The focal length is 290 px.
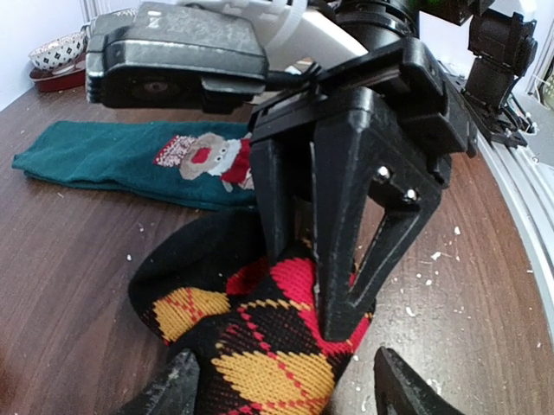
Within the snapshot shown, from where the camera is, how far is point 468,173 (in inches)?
8.94

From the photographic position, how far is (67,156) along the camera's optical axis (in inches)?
7.94

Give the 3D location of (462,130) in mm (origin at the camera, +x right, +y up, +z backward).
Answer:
(66, 32, -92)

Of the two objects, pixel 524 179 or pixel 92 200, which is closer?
pixel 92 200

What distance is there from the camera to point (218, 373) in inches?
3.08

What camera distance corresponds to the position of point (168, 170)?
19.0 cm

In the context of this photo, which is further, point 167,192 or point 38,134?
point 38,134

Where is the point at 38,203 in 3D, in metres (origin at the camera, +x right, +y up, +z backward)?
(-0.200, 0.010, -0.178)

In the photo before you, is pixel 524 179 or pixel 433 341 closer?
pixel 433 341

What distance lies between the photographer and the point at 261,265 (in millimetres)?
140

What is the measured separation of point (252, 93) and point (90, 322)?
0.140 m

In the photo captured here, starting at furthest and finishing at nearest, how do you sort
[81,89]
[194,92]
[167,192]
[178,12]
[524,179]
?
1. [81,89]
2. [524,179]
3. [167,192]
4. [194,92]
5. [178,12]

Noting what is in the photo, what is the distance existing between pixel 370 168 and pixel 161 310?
9.9 centimetres

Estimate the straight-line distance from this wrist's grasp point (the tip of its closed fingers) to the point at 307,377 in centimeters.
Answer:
1.2

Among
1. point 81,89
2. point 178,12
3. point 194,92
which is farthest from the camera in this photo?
point 81,89

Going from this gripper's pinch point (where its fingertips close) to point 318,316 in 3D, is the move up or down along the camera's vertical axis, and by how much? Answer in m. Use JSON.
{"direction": "up", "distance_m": 0.017}

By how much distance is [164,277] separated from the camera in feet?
0.388

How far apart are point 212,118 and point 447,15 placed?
0.213m

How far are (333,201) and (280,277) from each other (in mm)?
33

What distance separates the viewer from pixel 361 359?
0.408 ft

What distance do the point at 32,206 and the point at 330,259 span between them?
0.780 feet

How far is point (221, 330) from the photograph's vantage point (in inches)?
3.48

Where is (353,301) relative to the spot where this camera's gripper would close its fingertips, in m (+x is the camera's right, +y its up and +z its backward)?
(0.025, 0.020, -0.010)

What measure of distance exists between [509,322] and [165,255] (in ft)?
0.640

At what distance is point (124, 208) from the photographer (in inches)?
7.09

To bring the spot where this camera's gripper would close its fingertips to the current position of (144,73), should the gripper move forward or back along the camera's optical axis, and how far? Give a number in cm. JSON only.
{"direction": "back", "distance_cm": 3.1}

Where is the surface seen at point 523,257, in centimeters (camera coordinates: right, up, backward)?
(17.8, -3.1, -16.6)
